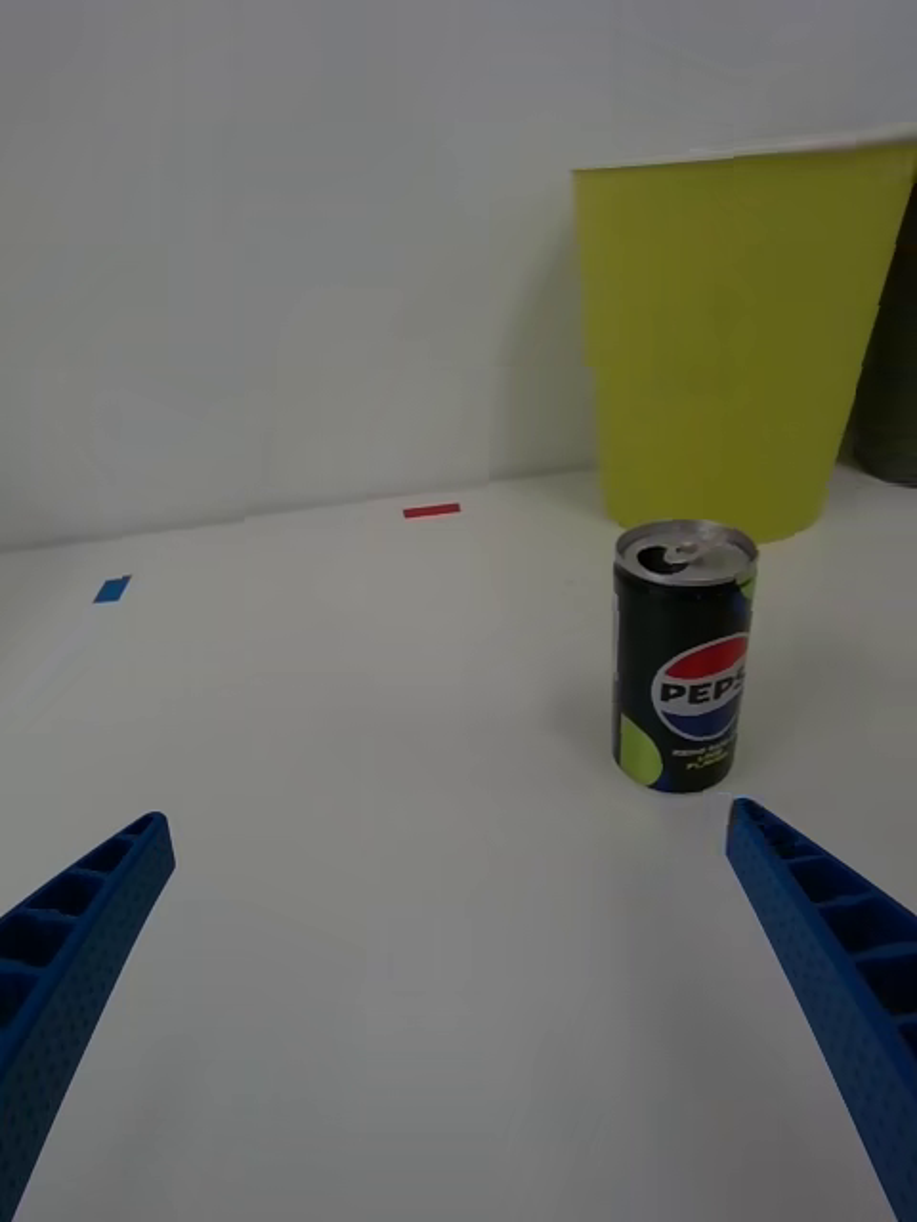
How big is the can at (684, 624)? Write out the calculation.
Physical size: about 11.1 cm
Edges: (682, 791), (686, 520)
Size in the image = sqrt((686 - 682)^2 + (791 - 520)^2) = 271 px
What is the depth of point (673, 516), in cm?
50.8
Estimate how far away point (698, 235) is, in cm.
39.7
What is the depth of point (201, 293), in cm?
54.5
